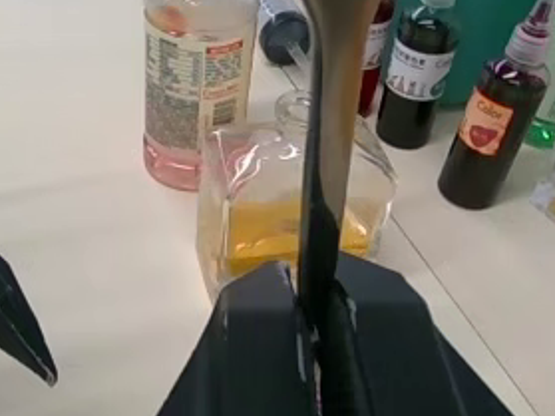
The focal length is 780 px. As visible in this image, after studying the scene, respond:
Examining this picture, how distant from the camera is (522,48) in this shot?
0.445 m

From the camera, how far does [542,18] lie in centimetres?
43.6

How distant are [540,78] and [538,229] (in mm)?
99

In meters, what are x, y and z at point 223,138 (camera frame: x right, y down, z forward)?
(-0.027, -0.035, 0.389)

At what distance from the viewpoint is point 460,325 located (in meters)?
0.432

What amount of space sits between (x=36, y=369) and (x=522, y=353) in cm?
27.3

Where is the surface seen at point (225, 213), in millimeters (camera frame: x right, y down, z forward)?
(-26, 3, 389)

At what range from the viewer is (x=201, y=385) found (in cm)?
6.8

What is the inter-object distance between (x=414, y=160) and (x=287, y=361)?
0.476 meters

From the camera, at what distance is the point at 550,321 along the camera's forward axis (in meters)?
0.443

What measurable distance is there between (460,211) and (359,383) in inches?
17.61

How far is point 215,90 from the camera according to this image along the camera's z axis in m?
0.438

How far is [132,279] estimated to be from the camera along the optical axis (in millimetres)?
422

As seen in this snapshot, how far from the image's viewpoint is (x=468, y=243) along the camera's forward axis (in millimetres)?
483

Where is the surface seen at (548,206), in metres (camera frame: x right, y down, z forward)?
(0.171, -0.001, 0.509)

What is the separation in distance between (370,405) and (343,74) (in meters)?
0.030

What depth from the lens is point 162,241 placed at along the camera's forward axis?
17.59 inches
